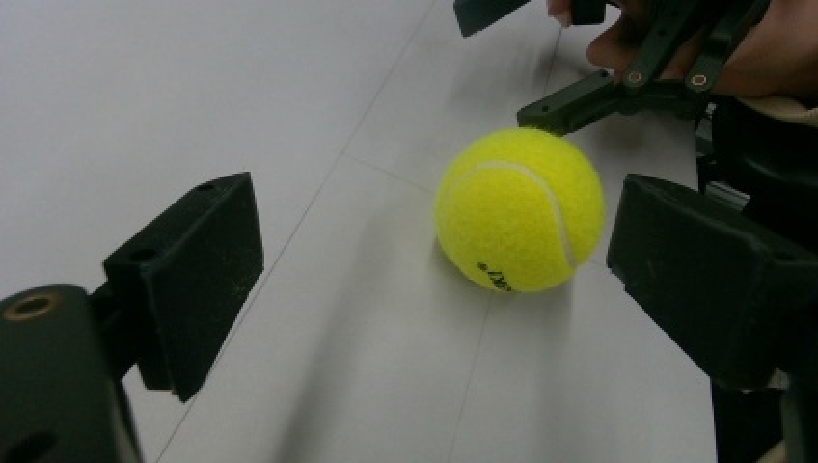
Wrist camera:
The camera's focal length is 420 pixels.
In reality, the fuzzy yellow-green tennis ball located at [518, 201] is 6 centimeters wide.
